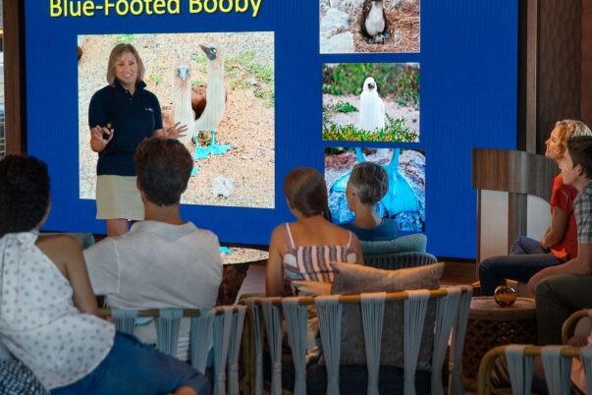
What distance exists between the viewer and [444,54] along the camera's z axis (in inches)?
370

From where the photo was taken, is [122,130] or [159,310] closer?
[159,310]

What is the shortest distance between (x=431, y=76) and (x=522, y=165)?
2413mm

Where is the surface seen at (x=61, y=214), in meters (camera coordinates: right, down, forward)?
(-2.40, 0.17, 11.23)

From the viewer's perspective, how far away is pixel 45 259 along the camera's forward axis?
3.33m

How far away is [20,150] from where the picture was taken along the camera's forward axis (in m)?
11.4

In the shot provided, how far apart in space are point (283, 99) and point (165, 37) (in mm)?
1444

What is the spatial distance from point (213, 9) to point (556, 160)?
4429 millimetres

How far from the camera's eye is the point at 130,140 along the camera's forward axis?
843 cm

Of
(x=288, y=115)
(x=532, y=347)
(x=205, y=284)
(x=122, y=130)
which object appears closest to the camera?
(x=532, y=347)

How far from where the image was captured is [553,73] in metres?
9.18

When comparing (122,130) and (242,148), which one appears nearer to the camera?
(122,130)

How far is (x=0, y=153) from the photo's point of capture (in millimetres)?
12757

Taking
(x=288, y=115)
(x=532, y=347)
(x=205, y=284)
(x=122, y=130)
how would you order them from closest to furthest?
(x=532, y=347) → (x=205, y=284) → (x=122, y=130) → (x=288, y=115)

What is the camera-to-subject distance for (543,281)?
16.6 ft

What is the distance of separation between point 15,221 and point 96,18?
7841 millimetres

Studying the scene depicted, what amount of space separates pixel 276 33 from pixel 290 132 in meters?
0.94

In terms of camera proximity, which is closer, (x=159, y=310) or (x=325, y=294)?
(x=159, y=310)

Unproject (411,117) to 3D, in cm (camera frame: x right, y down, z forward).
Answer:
(103, -71, 957)

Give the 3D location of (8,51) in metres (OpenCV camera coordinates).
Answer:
(-2.94, -1.49, 11.21)

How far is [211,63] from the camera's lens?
1049 centimetres

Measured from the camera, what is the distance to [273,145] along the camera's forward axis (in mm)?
10199

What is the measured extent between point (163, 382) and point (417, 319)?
106 centimetres
